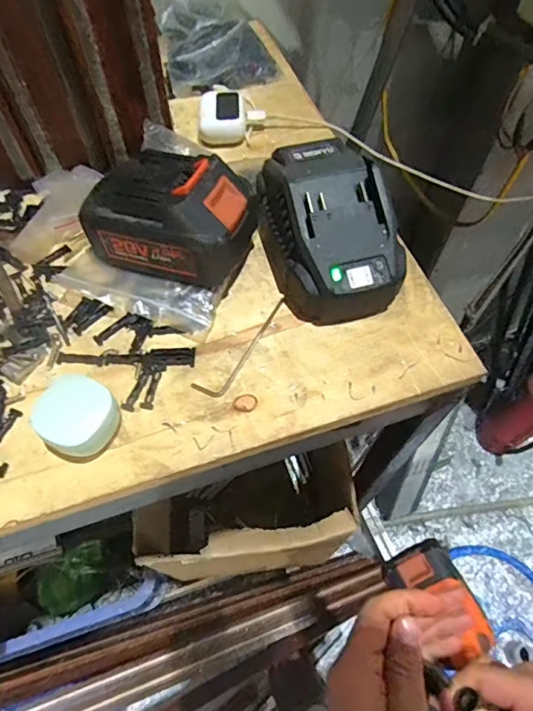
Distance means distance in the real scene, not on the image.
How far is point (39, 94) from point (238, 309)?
0.729ft

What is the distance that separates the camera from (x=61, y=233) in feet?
1.225

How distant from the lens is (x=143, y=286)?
1.146ft

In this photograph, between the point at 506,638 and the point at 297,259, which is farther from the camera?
the point at 506,638

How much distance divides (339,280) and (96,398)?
0.172m

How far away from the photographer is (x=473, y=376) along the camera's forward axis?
1.042 ft

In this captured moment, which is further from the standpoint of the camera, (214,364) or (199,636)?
(199,636)

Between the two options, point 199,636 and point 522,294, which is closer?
point 199,636

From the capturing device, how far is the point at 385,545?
126.4cm

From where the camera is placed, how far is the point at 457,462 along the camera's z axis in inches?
57.14

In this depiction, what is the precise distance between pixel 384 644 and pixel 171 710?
1.020 m

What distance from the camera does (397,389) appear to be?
0.310 metres

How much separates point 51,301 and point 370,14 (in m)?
0.565

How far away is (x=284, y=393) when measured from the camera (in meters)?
0.310

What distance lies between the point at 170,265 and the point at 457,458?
1.368 meters

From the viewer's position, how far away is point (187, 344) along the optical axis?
32.8 cm

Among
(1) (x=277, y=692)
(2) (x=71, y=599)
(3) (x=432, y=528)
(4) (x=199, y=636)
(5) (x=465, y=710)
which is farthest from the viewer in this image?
(3) (x=432, y=528)

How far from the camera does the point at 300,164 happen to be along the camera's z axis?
333 mm

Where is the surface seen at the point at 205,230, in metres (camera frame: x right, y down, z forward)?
(-0.040, -0.081, 0.299)

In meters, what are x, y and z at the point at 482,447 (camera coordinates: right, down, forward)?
(0.688, 0.292, 1.470)

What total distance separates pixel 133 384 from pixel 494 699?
1.073 ft

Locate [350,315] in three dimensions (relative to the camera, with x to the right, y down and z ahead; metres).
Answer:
(0.062, -0.029, 0.339)

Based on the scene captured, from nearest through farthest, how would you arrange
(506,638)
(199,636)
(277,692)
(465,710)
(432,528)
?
1. (465,710)
2. (506,638)
3. (199,636)
4. (277,692)
5. (432,528)
